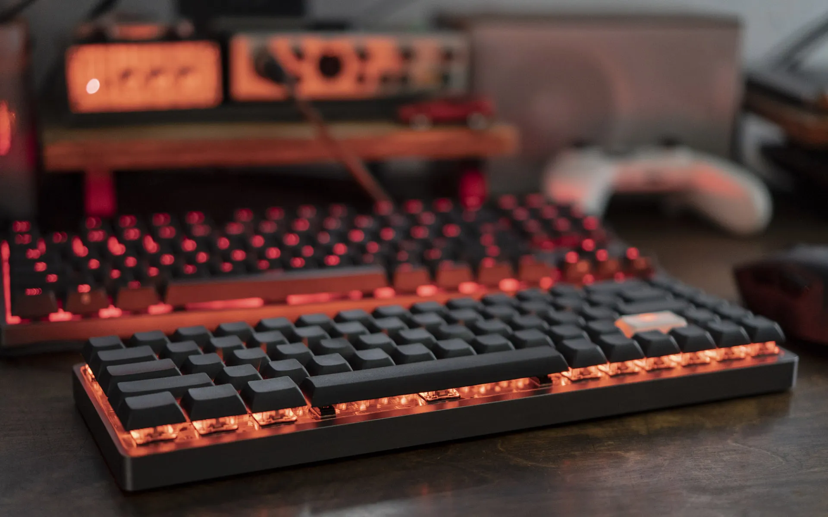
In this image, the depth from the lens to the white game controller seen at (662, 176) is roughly 96cm.
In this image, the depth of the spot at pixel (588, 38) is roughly 102cm.
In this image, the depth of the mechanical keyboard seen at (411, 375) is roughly 61cm.
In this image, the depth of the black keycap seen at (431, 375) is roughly 61cm.
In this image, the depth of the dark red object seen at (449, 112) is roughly 94cm.
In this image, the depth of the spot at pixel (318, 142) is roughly 90cm.
